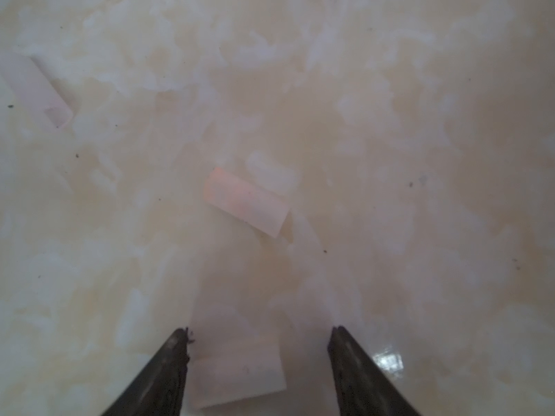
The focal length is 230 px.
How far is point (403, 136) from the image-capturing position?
112 millimetres

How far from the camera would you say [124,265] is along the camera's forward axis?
0.334 feet

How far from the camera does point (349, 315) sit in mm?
102

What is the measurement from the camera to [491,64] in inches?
4.59

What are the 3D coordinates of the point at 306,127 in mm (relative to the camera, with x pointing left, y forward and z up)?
(-13, 111, 36)

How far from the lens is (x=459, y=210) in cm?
10.8

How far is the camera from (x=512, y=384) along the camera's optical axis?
0.101 meters

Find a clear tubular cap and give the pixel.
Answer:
(236,374)

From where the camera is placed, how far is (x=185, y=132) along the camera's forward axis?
4.32 inches

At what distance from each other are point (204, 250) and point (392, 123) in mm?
102

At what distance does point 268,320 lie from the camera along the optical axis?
10.1cm

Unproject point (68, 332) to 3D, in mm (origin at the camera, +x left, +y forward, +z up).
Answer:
(95, 98, -53)

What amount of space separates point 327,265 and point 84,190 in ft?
0.392

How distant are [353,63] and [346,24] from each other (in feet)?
0.064

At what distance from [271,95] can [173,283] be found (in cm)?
9.4
